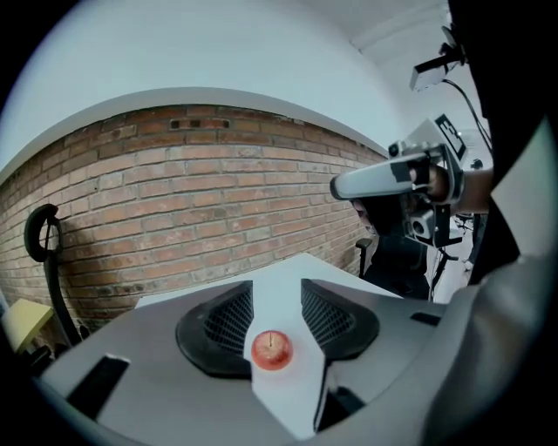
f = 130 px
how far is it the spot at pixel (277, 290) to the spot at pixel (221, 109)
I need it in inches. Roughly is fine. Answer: 28
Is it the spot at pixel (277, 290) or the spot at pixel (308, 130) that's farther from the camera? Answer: spot at pixel (308, 130)
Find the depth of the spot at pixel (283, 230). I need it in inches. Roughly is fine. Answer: 24
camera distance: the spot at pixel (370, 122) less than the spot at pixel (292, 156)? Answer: no
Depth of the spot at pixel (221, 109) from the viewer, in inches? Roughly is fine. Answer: 15
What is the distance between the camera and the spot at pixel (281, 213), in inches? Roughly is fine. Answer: 23
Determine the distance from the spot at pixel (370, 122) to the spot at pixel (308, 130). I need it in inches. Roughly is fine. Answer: 24
